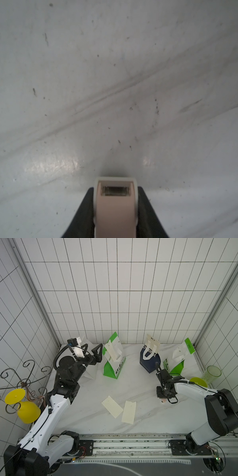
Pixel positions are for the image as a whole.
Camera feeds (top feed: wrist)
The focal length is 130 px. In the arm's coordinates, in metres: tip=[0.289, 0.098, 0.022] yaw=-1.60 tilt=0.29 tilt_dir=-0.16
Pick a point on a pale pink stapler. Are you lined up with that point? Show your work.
Pale pink stapler: pixel (116, 207)
Where the gripper would land: (116, 194)
Gap right in the picture ≈ 0.000 m
Gap up in the picture ≈ 0.005 m (measured parallel to the ground, though from here the point appears below the landing spot)
Picture right, in the arm's axes = (cos(yaw), sin(yaw)) = (cos(-1.60), sin(-1.60)) = (-0.029, -1.000)
Picture up, in the arm's axes = (-sin(yaw), cos(yaw)) = (1.000, -0.029)
Move = gap right · picture right + gap up · picture up = 0.000 · (-0.029, -1.000) + 0.005 · (1.000, -0.029) = (0.005, 0.000) m
New position = tip + move = (0.289, 0.098) + (0.005, 0.000) = (0.294, 0.098) m
Length of the move = √(0.005² + 0.000²) = 0.005 m
Lined up (within 0.02 m)? 0.005 < 0.02, so yes
